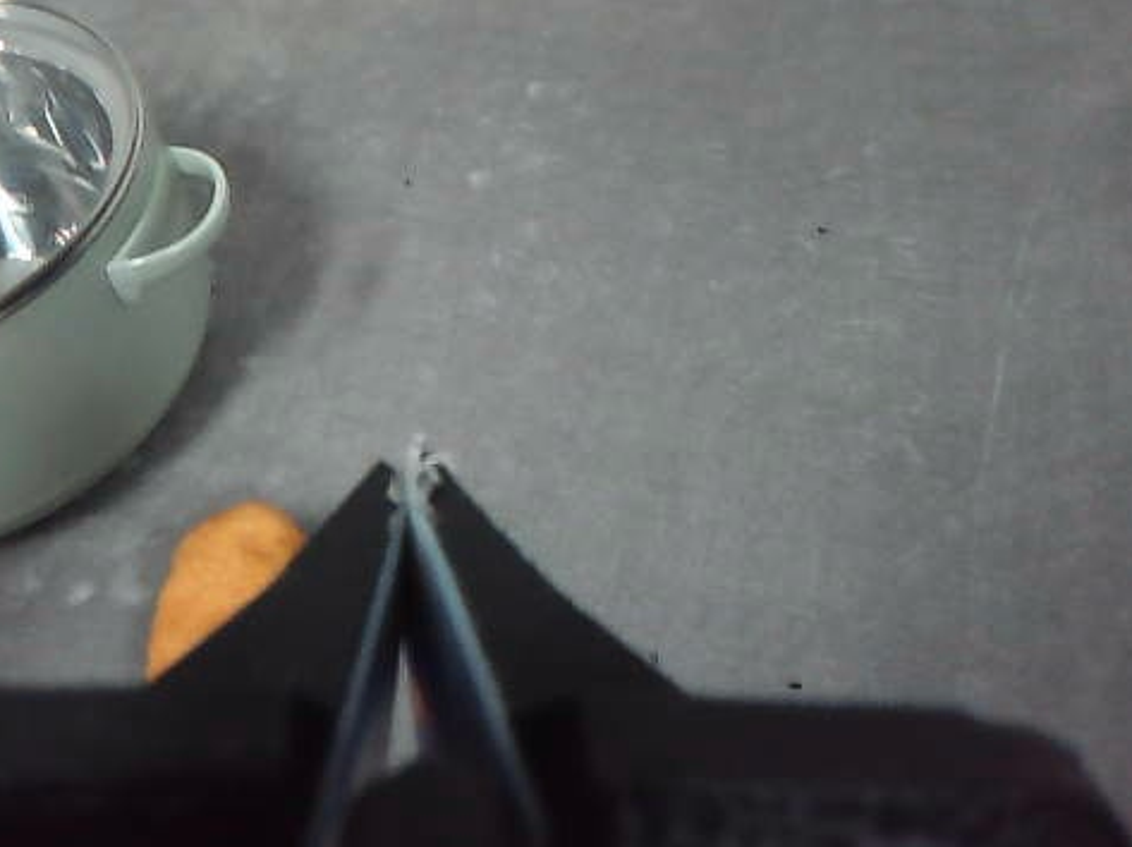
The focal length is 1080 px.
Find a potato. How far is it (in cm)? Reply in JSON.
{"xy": [221, 582], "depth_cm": 40.1}
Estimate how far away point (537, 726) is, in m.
0.069
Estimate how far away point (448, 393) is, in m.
0.514
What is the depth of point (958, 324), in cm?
51.4
